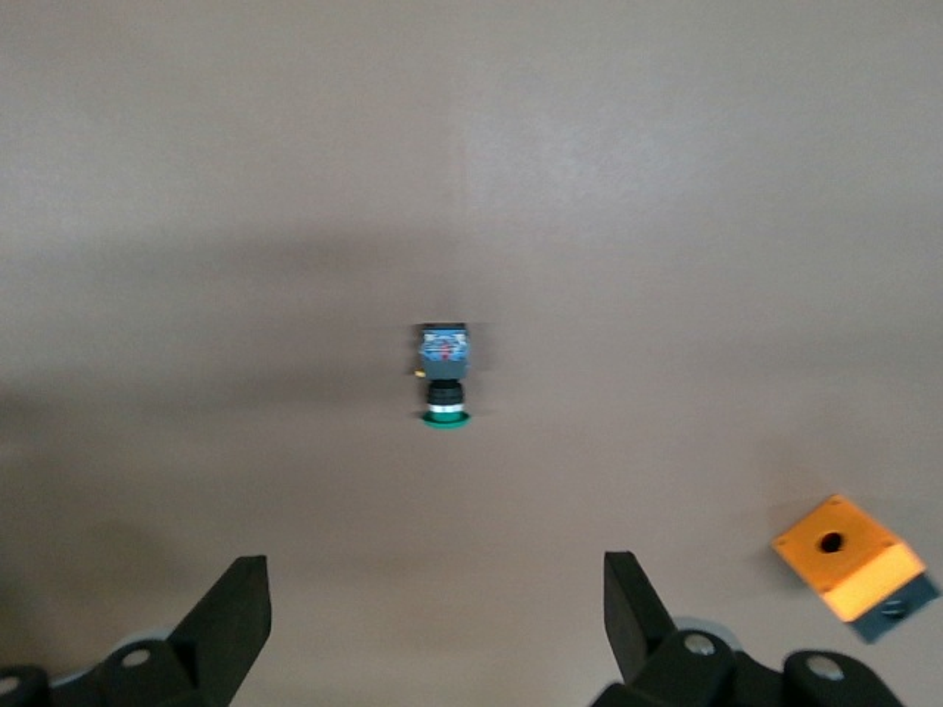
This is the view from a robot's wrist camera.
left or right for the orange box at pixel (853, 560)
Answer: Right
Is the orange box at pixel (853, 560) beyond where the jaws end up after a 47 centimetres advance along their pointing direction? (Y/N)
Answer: N
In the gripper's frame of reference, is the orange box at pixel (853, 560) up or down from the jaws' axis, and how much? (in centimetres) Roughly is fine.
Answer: 13 centimetres down
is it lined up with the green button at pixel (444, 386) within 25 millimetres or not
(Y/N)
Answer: Y
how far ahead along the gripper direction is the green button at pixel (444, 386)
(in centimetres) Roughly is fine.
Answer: 28 centimetres
